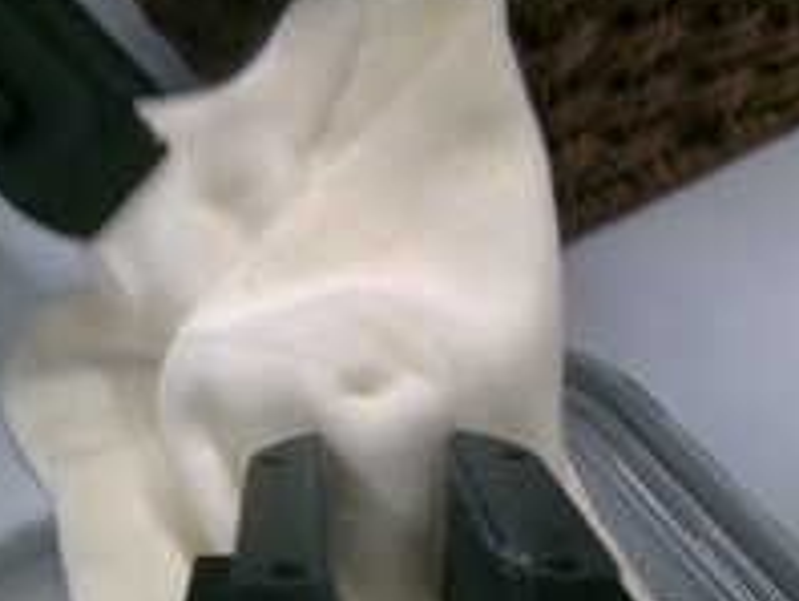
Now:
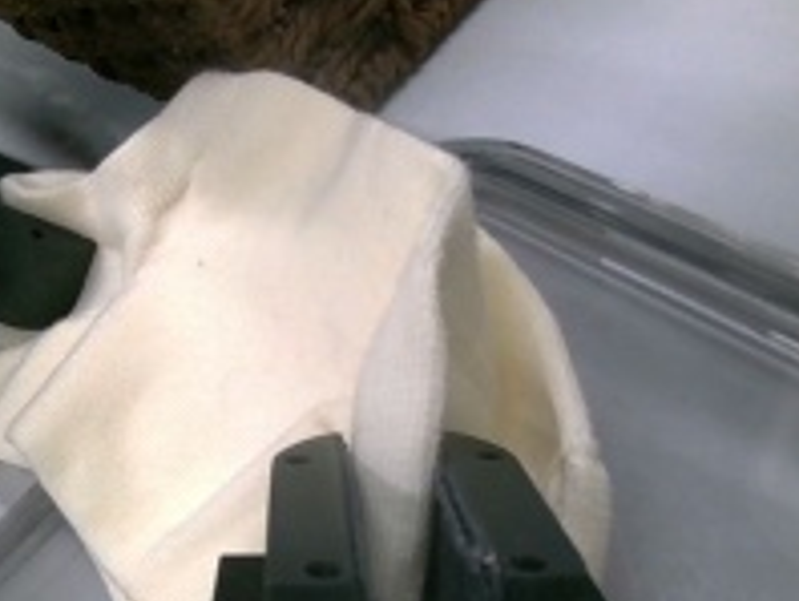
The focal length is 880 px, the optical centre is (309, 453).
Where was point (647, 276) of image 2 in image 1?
[720, 571]
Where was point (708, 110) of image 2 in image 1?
out of view
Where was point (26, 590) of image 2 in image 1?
out of view
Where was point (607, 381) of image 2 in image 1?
out of view
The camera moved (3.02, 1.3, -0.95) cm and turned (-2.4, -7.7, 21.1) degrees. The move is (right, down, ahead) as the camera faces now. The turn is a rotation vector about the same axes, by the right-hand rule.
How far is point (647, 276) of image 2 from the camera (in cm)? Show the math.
Same point in image 1: (720, 571)
Lens distortion: small
With the camera's turn undone = (720, 571) rotated by (2.4, 7.7, -21.1) degrees = (881, 352)
Shift in x = 881 - 647 = 234 px
Pixels from centre = 881 - 309 = 572 px
Depth = (focal length * move right - pixels from centre * move ahead) / shift = (880 * 3.02 - 572 * (-0.95)) / 234 = (2657.6 - (-543.4)) / 234 = 3201 / 234 = 13.7 cm
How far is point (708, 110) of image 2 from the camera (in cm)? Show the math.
Same point in image 1: out of view, so can't triangulate
Estimated depth: about 14.8 cm
